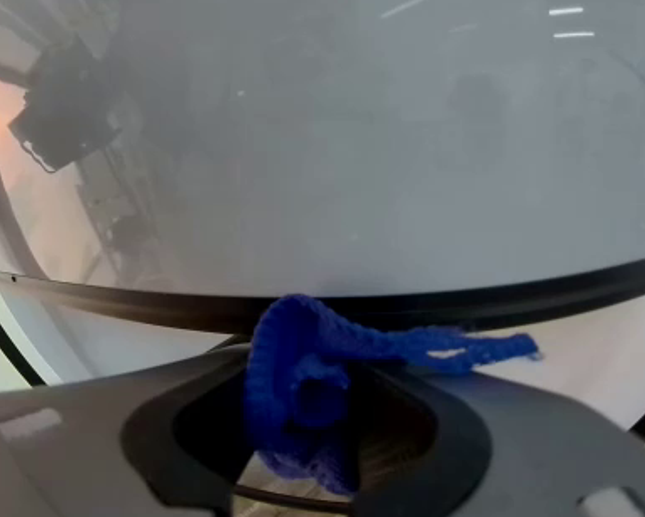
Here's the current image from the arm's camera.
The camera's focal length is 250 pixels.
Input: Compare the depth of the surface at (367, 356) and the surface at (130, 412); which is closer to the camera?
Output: That would be the surface at (130, 412).
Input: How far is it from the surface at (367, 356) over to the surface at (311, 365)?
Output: About 2.0 cm, straight-line.
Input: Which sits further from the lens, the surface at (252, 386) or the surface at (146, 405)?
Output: It would be the surface at (252, 386).
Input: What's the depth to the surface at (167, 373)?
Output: Its depth is about 7.1 cm.
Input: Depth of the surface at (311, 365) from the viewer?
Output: Roughly 9.0 cm.
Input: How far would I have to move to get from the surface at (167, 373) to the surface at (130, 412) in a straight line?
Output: I get 2.0 cm.
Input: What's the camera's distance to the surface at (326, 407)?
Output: Roughly 9.8 cm.
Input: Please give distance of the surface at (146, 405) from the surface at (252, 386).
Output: Close to 3.5 cm.
